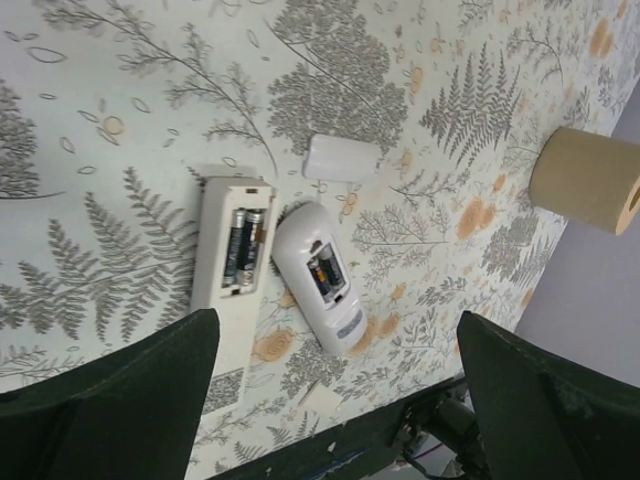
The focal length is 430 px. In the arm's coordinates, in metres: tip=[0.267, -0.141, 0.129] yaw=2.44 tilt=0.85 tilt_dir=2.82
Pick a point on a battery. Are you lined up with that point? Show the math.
Battery: at (238, 214)
Where the gripper would land if lowered straight down: (174, 215)
Gap right in the image ~ 0.023 m
Gap up in the image ~ 0.000 m
Image right, in the arm's axes = (cos(yaw), sin(yaw)) = (cos(2.44), sin(2.44)) = (-0.764, 0.645)
Image up, in the arm's axes = (-sin(yaw), cos(yaw)) = (-0.645, -0.764)
Move = gap right * image right + gap up * image up = 0.023 * (-0.764, 0.645) + 0.000 * (-0.645, -0.764) = (-0.018, 0.015) m
New position = tip + move = (0.267, -0.141) + (-0.018, 0.015) = (0.249, -0.126) m
Distance to move = sqrt((-0.018)**2 + 0.015**2) = 0.023 m
Lined up (within 0.02 m)? 0.023 >= 0.02, so no
